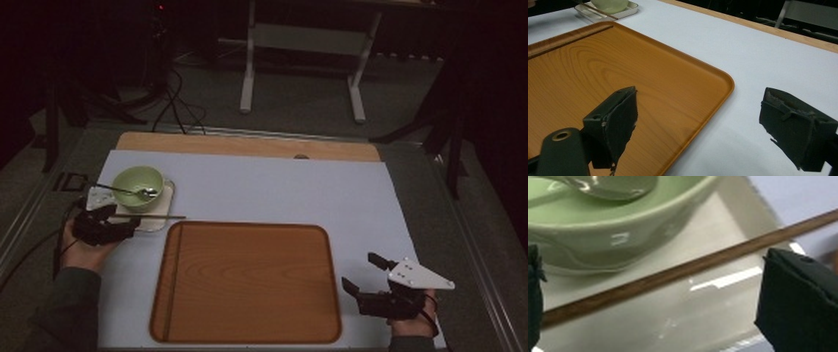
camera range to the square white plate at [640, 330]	6.1 inches
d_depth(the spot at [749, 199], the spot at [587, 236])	3.1 inches
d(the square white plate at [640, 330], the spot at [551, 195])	3.1 inches
